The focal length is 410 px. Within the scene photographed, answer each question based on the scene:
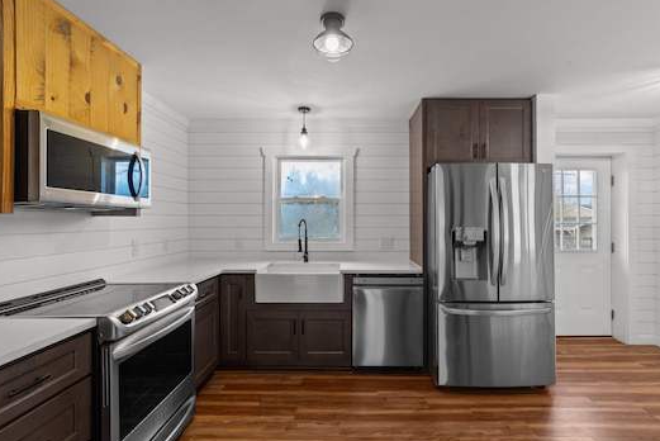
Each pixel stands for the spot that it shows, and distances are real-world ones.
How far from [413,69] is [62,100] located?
214cm

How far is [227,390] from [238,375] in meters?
0.30

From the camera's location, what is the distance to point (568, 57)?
8.65 feet

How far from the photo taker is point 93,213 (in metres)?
2.79

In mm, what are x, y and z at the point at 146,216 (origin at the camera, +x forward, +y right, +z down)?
(3510, -1540, -37)

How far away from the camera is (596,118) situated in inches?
164

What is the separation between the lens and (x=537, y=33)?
2.31m

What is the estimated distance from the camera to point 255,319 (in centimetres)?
358

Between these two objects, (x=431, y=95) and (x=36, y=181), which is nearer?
(x=36, y=181)

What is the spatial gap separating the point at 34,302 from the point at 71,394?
0.71 m

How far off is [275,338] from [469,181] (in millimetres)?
2104

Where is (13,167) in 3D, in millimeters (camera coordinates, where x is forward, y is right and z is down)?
(1740, -1300, -216)

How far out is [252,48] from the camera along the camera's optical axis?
8.50 feet

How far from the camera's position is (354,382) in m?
3.35

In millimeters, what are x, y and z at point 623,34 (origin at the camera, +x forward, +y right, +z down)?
(2299, 1719, -1084)

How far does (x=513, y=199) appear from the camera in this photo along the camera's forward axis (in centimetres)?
313

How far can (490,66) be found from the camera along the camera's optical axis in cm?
282

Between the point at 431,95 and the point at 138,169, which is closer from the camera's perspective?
the point at 138,169

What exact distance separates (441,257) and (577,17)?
1.79 meters

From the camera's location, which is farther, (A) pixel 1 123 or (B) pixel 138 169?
(B) pixel 138 169

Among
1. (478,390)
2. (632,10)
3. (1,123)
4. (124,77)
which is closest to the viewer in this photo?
(1,123)

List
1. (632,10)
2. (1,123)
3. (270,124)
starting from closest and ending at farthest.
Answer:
(1,123) → (632,10) → (270,124)

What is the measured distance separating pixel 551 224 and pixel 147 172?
2.98 meters
